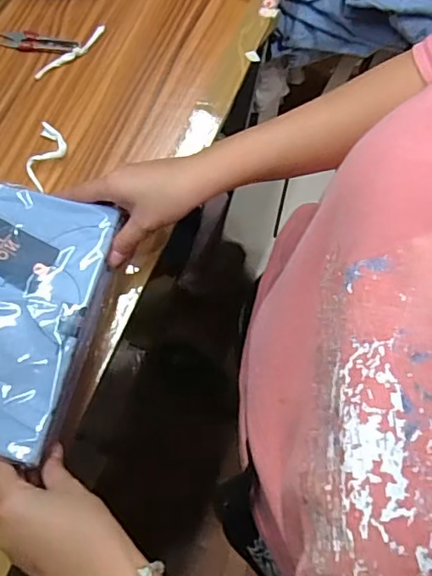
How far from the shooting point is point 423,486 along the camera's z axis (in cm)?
19.4

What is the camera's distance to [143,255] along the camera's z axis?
1.709 feet

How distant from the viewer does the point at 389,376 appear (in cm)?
21.7

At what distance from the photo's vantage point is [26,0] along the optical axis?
1.940 feet

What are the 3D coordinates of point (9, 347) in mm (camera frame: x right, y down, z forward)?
(-164, 46, 419)

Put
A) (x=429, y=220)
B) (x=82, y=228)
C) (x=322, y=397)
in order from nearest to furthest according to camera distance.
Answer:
1. (x=429, y=220)
2. (x=322, y=397)
3. (x=82, y=228)

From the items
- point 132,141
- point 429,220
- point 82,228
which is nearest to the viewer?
point 429,220

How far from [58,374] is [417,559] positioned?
29.1cm

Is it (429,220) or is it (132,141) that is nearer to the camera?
(429,220)

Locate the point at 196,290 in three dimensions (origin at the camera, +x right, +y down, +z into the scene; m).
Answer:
(-0.052, -0.002, 1.301)

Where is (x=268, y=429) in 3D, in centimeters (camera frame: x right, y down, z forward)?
(3.2, 9.0, 37.8)

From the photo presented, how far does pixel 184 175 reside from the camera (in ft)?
1.37

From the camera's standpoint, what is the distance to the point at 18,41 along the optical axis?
1.887 feet

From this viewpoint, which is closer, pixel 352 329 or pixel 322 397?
pixel 352 329

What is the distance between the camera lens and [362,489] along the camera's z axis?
21.0 cm

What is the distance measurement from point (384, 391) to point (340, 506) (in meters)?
0.04

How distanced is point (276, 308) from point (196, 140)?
0.855 feet

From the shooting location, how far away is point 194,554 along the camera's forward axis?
1257 millimetres

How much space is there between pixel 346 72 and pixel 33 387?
3.028ft

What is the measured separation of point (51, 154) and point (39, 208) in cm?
9.7

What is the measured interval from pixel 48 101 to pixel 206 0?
0.24 metres

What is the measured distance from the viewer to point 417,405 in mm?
209

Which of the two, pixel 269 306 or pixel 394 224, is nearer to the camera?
pixel 394 224
